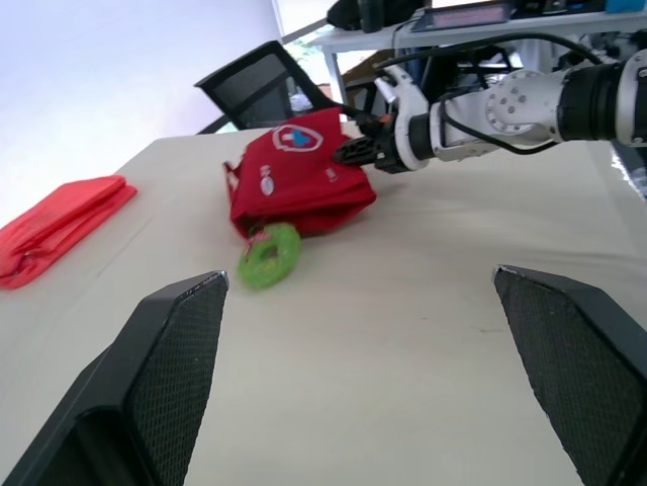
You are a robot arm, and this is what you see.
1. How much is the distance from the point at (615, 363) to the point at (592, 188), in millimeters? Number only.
421
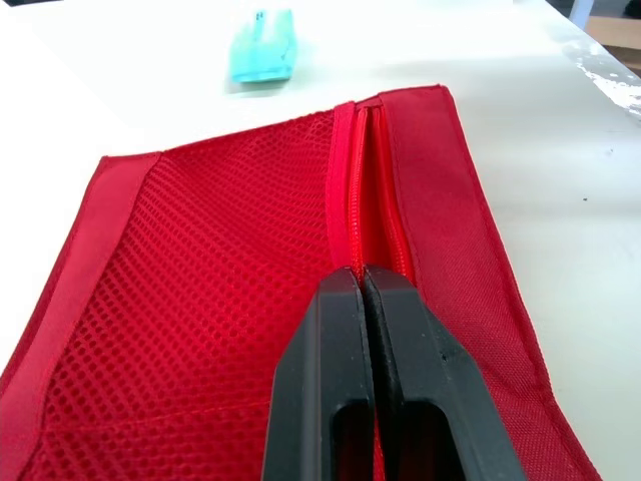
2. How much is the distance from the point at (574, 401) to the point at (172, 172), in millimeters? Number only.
183
